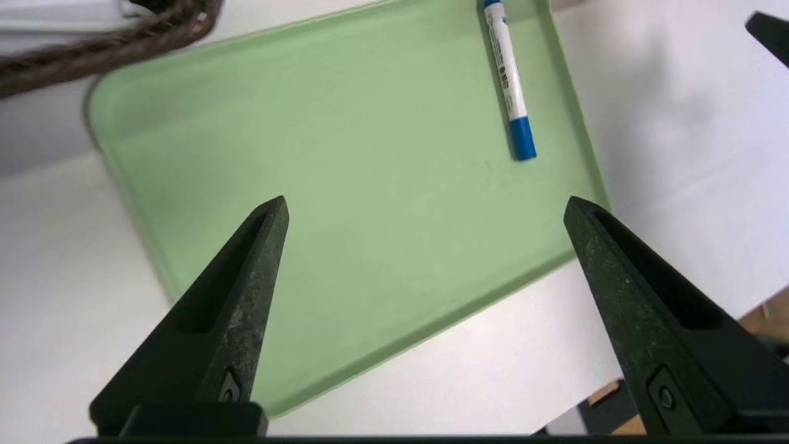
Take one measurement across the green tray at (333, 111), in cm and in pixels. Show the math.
Physical span ≈ 39.0 cm
Edges: (154, 263), (567, 71)
Apparent span = √((567 - 154)² + (263 - 71)²) = 455 px
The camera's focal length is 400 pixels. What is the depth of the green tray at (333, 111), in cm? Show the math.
Distance = focal length · physical span / apparent span = 400 · 39.0 / 455 = 34.3 cm
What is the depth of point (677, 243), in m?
0.429
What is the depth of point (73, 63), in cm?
25.5
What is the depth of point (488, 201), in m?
0.358
